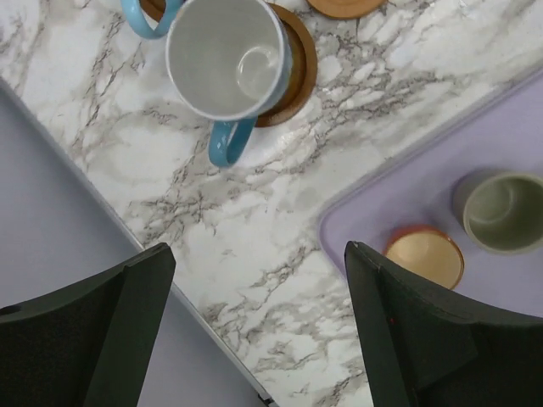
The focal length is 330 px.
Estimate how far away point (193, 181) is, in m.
0.367
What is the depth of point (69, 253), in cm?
36.4
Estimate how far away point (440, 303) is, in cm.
7.8
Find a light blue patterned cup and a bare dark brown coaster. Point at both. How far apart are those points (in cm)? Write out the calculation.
Light blue patterned cup: at (229, 55), depth ≈ 30.3 cm
Bare dark brown coaster: at (302, 80), depth ≈ 30.5 cm
Gap in the image plane ≈ 7.1 cm
Depth gap = 30.5 − 30.3 = 0.2 cm
Total distance = √(gap in the image plane² + depth gap²) = √(7.1² + 0.2²) = 7.1 cm
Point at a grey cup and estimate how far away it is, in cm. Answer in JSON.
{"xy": [496, 203], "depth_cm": 29.6}
